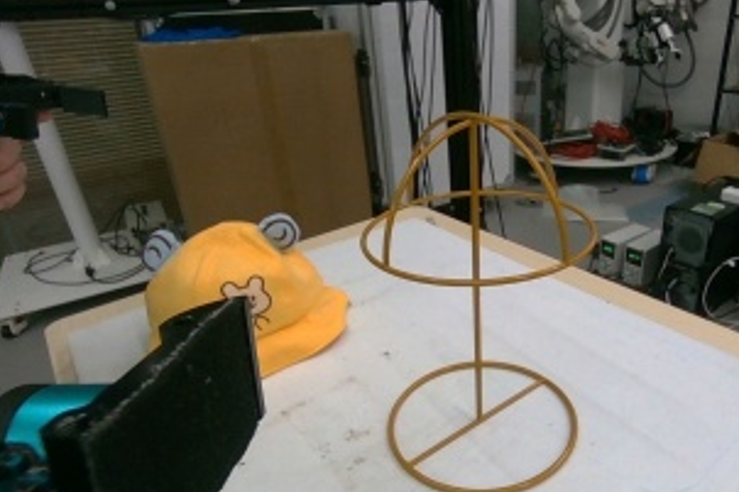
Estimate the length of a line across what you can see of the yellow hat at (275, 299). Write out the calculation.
Actual span ≈ 19.6 cm
Edge pixels: (145, 299), (346, 299)
Span in the image = 346 − 145 = 201 px
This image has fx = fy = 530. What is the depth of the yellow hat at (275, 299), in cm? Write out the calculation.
Depth = focal length × actual span ÷ span in the image = 530 × 19.6 ÷ 201 = 51.7 cm
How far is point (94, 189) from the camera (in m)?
2.381
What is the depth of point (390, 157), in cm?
245.8
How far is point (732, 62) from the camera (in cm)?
309.6
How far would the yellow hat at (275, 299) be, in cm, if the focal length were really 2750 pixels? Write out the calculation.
Depth = focal length × actual span ÷ span in the image = 2750 × 19.6 ÷ 201 = 268.2 cm
